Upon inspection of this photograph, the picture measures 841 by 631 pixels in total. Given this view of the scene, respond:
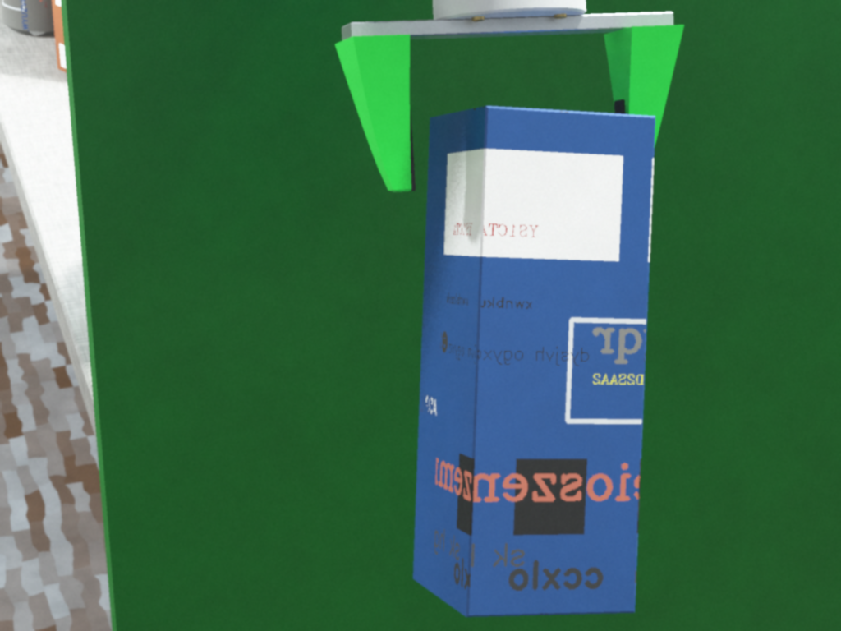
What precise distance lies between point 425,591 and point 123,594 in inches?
7.13

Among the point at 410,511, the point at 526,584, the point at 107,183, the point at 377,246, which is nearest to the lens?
the point at 526,584

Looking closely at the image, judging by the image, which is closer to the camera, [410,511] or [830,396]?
[410,511]

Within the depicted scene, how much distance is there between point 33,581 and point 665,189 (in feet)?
4.899

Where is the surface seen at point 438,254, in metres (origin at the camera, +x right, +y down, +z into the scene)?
(0.007, -0.025, 0.704)

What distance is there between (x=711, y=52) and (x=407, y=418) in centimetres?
25.9

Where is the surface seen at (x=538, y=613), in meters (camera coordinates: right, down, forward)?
(0.045, 0.114, 0.665)

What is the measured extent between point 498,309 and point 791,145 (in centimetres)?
36.9

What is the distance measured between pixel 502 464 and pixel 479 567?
4.0 cm

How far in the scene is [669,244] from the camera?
969 millimetres

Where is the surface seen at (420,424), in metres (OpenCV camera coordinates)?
(0.000, 0.045, 0.725)

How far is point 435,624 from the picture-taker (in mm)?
1043

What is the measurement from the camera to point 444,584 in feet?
2.249

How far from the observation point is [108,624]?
2166 mm

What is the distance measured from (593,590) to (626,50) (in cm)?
21.5

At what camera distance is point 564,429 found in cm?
66.4

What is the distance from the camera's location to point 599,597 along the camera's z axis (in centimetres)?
67.2

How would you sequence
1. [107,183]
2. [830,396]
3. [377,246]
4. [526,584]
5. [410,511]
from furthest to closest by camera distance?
[830,396] → [410,511] → [377,246] → [107,183] → [526,584]

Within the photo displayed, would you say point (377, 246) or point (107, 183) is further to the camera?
point (377, 246)

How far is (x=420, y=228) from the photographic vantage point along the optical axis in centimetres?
91.2

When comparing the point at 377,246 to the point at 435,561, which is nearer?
the point at 435,561

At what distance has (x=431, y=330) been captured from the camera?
2.334 ft

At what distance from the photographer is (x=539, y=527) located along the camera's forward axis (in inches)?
26.12
